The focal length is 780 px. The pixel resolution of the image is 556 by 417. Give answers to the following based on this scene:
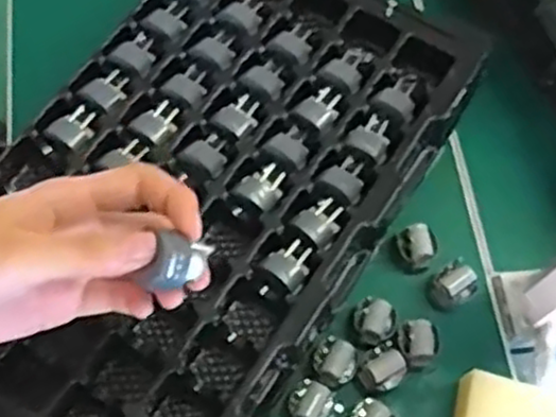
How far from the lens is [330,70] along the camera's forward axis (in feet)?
1.611

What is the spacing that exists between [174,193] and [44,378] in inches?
5.84

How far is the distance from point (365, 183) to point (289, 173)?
0.146 ft

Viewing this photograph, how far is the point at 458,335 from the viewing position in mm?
480

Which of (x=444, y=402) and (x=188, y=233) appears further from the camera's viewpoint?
(x=444, y=402)

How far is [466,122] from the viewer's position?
57.5 centimetres

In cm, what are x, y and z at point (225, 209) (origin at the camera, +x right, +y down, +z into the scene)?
(-3.0, 0.1, 44.3)

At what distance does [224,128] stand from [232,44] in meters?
0.062

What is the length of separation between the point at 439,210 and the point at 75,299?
0.848 feet

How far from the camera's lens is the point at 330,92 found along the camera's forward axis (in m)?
0.487

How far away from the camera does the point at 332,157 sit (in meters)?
0.463

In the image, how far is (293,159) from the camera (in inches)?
18.17

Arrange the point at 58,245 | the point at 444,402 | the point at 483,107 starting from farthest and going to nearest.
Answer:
1. the point at 483,107
2. the point at 444,402
3. the point at 58,245

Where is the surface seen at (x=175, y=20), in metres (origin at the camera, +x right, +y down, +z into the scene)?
(-0.065, -0.119, 0.492)

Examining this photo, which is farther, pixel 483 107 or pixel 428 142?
pixel 483 107

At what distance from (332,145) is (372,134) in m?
0.031

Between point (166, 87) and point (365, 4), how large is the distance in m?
0.140

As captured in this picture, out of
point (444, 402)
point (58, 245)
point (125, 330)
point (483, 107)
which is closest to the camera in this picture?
point (58, 245)

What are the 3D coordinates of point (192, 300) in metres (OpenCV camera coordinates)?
(-0.045, 0.049, 0.408)

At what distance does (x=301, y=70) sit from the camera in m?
0.486

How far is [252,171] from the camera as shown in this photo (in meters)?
0.458

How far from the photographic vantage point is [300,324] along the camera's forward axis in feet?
1.335

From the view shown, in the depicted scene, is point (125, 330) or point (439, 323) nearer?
point (125, 330)
